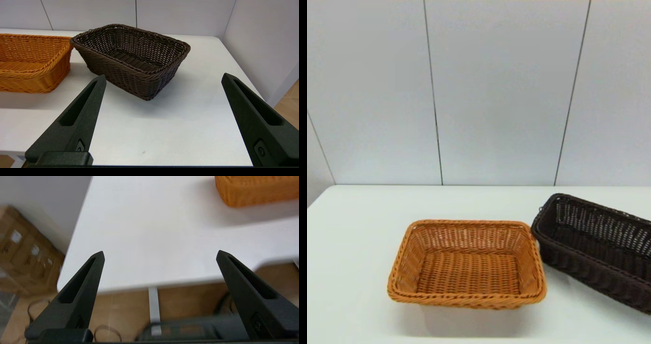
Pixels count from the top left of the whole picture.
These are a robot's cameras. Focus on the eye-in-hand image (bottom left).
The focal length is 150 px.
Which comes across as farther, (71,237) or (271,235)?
(71,237)

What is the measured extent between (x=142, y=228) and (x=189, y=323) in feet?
0.824

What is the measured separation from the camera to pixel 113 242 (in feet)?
1.246

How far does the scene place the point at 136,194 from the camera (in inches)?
18.64

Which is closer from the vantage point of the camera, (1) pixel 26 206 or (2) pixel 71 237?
(1) pixel 26 206

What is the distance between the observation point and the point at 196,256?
0.323m

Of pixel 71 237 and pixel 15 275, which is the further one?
pixel 71 237

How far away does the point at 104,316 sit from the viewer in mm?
951

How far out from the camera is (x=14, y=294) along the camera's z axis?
107.3 centimetres

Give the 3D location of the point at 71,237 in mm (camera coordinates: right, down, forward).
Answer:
(-556, -170, 1030)

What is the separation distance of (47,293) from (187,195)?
117.9cm

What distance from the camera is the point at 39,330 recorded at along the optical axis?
0.197 feet

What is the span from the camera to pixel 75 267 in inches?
13.96

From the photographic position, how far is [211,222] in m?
0.369

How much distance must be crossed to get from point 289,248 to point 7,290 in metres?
1.449

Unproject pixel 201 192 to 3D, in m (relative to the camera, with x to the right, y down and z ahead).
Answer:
(0.145, -0.204, 0.436)

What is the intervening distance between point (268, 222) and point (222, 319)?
0.827ft
